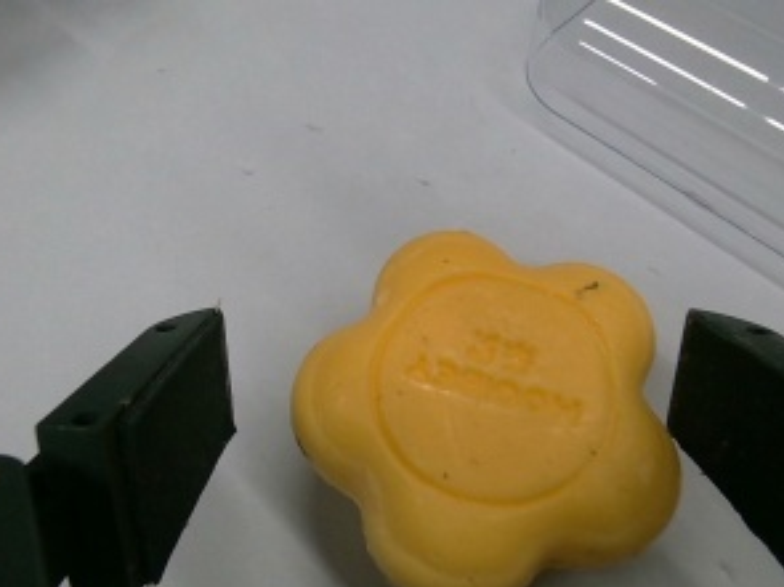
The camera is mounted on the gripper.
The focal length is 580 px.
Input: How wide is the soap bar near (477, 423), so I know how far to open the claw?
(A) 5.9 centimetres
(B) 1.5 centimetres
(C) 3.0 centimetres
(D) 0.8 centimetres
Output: (A) 5.9 centimetres
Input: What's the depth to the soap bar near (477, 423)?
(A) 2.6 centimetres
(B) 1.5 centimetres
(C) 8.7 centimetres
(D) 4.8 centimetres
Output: (C) 8.7 centimetres
